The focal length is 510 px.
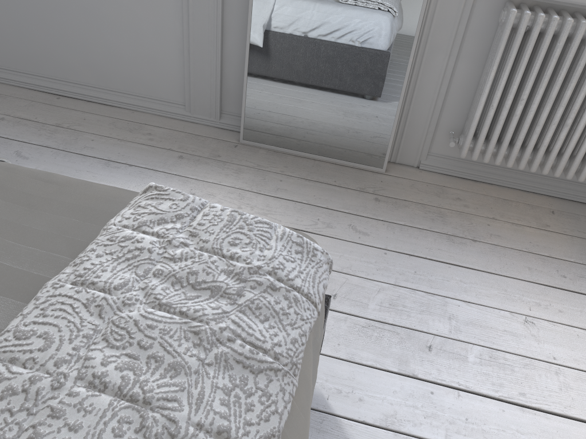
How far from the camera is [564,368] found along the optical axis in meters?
1.46

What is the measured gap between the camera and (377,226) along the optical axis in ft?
6.27

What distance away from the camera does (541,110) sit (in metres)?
1.97

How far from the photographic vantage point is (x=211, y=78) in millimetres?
2284

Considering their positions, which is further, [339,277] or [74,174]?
[74,174]

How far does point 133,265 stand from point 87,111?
1878mm

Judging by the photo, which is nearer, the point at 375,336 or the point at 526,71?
the point at 375,336

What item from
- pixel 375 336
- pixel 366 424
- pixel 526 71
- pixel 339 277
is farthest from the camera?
pixel 526 71

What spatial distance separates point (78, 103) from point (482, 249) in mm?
1949

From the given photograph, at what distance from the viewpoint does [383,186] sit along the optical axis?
2.14 meters

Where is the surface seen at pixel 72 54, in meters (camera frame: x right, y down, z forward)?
(-1.04, -0.78, 2.40)

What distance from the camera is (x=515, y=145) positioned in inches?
80.1

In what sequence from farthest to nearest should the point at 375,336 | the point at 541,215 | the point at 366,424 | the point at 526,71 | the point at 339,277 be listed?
the point at 541,215, the point at 526,71, the point at 339,277, the point at 375,336, the point at 366,424

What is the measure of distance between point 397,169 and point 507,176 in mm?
482

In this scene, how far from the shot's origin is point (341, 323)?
1.52 metres

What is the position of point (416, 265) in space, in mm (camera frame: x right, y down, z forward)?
(429, 159, 1760)

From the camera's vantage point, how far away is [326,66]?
6.73ft

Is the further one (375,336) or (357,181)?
(357,181)

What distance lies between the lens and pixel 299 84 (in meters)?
2.11

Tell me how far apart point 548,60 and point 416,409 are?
1.36 m

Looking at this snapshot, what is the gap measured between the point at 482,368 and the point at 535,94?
3.53 ft

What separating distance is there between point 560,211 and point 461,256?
0.62 meters

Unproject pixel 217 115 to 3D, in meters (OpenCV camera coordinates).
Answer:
(-0.35, -0.49, 2.38)
